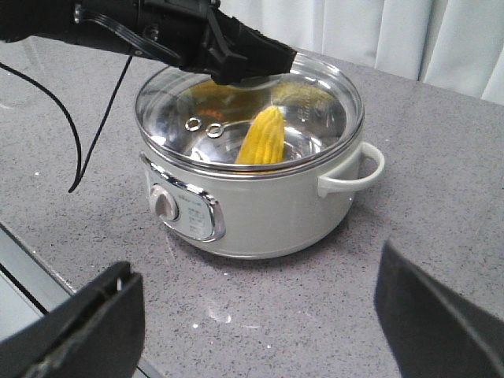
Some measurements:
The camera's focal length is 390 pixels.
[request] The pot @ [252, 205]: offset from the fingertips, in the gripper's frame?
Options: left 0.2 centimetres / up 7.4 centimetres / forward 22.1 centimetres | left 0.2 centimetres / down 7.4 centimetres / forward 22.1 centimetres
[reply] left 0.2 centimetres / down 7.4 centimetres / forward 22.1 centimetres
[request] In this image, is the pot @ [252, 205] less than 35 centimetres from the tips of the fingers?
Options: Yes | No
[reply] Yes
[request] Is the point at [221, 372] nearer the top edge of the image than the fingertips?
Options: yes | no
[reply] no
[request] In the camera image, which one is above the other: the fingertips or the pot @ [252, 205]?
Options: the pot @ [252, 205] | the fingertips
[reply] the pot @ [252, 205]
